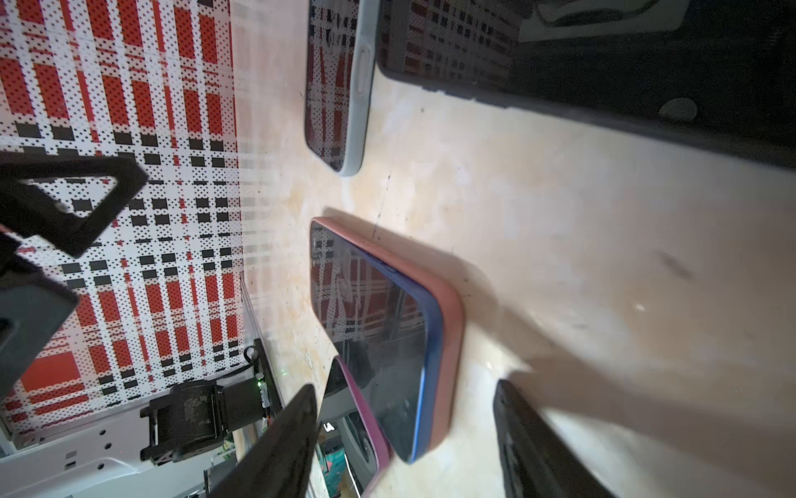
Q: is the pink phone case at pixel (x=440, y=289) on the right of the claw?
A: yes
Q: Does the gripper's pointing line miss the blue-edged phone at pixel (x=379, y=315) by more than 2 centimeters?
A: no
